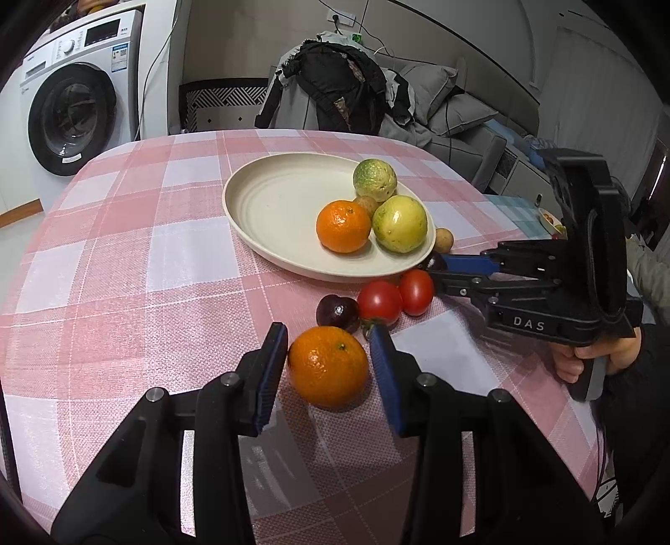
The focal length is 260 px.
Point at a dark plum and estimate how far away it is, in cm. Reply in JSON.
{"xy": [337, 310], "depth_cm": 14.9}
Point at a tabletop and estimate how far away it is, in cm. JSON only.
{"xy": [126, 260], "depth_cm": 16.1}
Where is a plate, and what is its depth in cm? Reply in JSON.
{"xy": [268, 201], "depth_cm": 24.2}
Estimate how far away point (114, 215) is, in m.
0.191
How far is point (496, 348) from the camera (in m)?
0.172
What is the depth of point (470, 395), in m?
0.072
